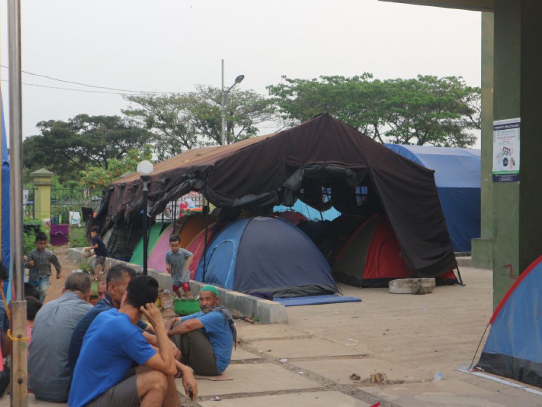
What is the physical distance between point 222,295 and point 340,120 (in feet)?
17.5

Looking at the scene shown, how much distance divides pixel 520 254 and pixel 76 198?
27413 millimetres

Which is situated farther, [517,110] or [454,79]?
[454,79]

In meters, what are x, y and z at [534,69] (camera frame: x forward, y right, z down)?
(8.50, 3.24, -1.65)

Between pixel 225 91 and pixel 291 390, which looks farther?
pixel 225 91

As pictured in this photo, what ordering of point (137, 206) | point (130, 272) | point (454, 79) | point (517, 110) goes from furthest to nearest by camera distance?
1. point (454, 79)
2. point (137, 206)
3. point (517, 110)
4. point (130, 272)

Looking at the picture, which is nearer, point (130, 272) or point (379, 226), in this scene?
point (130, 272)

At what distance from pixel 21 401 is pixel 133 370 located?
1017mm

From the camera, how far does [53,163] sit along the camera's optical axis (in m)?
52.3

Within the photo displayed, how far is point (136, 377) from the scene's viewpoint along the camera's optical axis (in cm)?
468

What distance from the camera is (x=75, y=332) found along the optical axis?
5.52m

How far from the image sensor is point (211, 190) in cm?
1412

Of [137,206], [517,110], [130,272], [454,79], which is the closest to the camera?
[130,272]

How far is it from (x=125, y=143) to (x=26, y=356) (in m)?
49.1

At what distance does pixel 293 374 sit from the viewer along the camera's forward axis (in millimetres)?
7421

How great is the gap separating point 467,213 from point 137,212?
1130cm

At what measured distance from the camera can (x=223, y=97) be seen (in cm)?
3866

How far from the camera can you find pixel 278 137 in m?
14.7

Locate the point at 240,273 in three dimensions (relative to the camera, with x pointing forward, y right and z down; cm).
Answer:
(1328, -59, 135)

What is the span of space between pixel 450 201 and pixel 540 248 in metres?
15.1

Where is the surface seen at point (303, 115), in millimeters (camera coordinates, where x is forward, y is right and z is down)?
(43182, 2007, -5532)

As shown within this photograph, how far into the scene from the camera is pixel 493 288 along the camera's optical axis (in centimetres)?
889

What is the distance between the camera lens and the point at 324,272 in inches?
550
